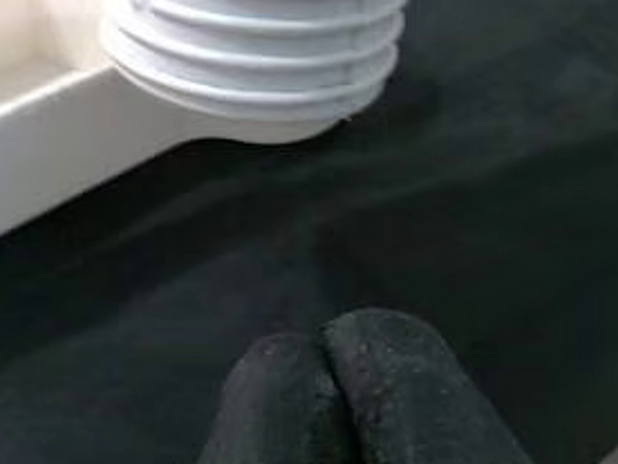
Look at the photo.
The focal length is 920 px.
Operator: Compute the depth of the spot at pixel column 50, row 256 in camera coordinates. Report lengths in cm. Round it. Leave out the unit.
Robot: 22
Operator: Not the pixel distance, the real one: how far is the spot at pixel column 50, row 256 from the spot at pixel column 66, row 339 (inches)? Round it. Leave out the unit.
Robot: 1
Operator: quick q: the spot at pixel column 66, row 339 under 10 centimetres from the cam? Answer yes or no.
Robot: no
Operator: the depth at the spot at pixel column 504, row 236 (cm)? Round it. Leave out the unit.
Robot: 24
